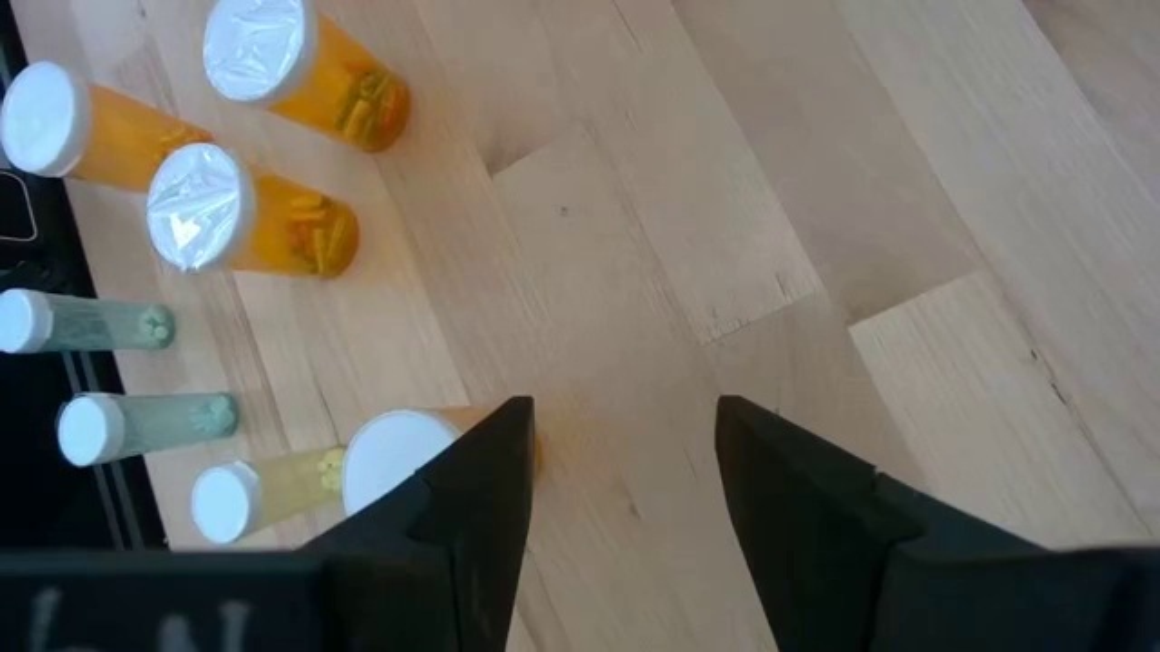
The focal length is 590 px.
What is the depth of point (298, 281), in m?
0.271
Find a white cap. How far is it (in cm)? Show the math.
Pixel: (46, 115)
Opposite edges: (31, 172), (60, 68)
Span in the image = sqrt((60 - 31)**2 + (172 - 68)**2) = 108 px
Real span ~ 4.3 cm
Depth = focal length * real span / span in the image = 590 * 4.3 / 108 = 23.5 cm
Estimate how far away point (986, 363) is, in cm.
18.6
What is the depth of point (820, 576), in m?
0.071
